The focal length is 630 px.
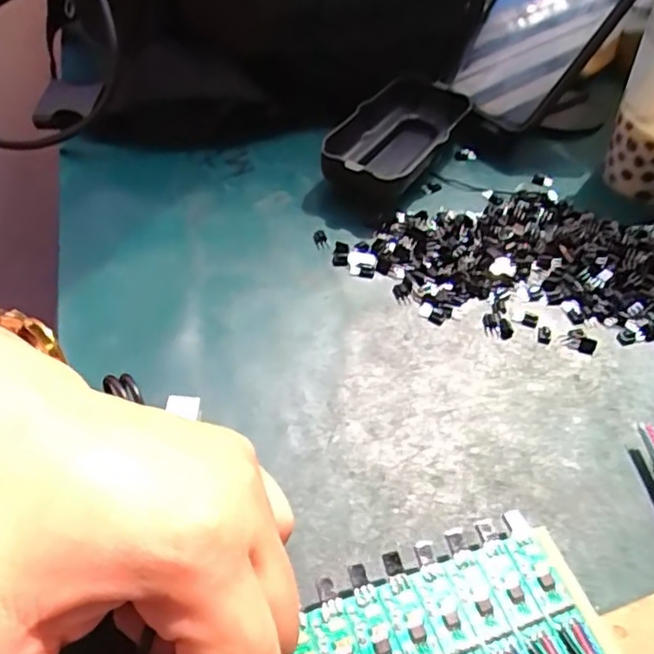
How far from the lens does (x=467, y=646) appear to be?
0.193 m

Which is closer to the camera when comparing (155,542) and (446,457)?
(155,542)

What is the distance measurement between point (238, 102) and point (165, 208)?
94 millimetres

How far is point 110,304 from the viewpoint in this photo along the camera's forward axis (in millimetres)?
288

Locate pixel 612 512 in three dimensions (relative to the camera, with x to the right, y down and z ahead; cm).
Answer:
(10.7, 7.0, 23.7)

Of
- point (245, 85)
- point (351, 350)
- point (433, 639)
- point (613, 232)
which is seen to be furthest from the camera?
point (245, 85)

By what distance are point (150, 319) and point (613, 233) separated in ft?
0.794

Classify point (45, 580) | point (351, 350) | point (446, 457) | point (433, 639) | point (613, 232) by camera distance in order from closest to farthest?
point (45, 580)
point (433, 639)
point (446, 457)
point (351, 350)
point (613, 232)

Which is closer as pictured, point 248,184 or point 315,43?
point 248,184

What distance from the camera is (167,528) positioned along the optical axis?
143 millimetres

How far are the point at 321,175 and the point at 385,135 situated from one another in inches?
2.54

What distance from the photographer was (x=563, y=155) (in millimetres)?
404

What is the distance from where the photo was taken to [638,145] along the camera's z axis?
35.2cm

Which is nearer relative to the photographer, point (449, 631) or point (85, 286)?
point (449, 631)

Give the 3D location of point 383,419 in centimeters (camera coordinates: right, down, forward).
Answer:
(2.3, 3.8, 25.7)

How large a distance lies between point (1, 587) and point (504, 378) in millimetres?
206

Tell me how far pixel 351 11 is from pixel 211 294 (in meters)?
0.223

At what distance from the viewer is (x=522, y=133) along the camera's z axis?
1.270ft

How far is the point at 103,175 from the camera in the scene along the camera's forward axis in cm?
35.2

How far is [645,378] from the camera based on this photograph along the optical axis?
0.926ft

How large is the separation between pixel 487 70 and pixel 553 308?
120.1 cm

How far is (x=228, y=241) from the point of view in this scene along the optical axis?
1.056ft

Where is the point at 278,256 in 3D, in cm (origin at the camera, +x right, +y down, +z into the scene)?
(-2.4, -3.5, 31.8)
